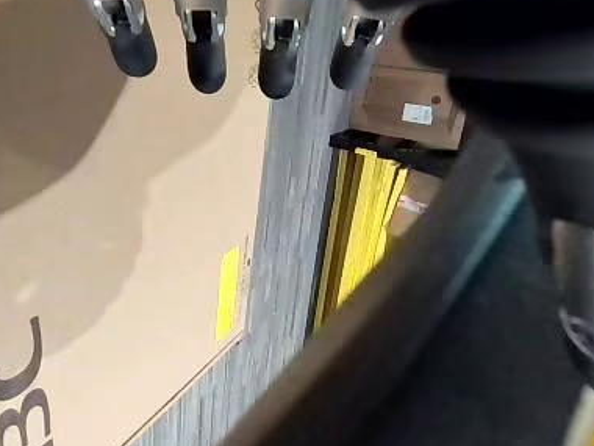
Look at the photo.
Question: The spot at (75, 315) farther than the spot at (272, 36) by?
A) 0.176 meters
B) 0.297 meters
Answer: A

Question: Which of these is closer to the viewer: the spot at (521, 191) or the spot at (177, 144)?
A) the spot at (177, 144)
B) the spot at (521, 191)
Answer: B

Question: Report the depth value at the spot at (432, 210).
A) 0.033 meters
B) 0.065 meters
C) 0.128 meters
Answer: C

